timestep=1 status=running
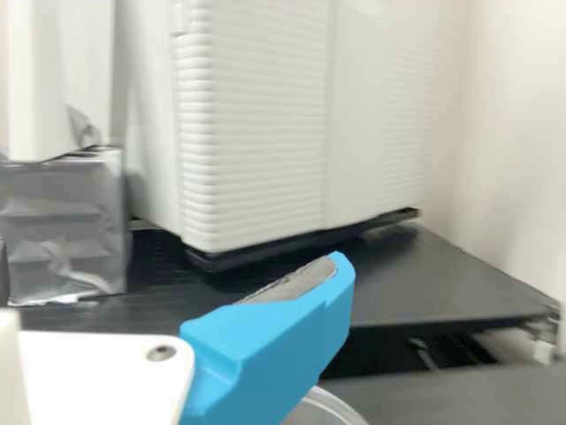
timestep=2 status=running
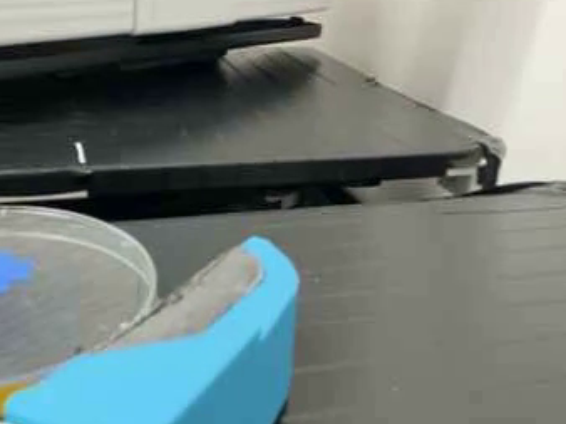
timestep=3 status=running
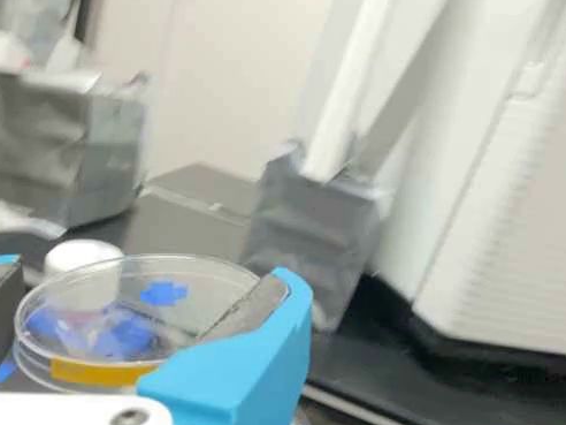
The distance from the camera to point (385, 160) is 17.6 inches.
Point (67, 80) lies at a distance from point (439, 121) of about 11.5 inches.
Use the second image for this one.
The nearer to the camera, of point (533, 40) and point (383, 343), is point (383, 343).
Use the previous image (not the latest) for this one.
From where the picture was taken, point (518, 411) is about 6.6 inches away.
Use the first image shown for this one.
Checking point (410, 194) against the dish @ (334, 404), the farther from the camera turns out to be point (410, 194).
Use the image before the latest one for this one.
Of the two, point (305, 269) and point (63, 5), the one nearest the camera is point (305, 269).
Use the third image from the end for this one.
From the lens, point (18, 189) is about 11.3 inches away.
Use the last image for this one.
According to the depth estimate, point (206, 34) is 48.9 inches from the camera.
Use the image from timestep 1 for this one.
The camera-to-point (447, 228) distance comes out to 20.0 inches.
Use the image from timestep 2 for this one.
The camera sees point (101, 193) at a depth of 12.1 inches.
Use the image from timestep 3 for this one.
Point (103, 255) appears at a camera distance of 12.2 inches.
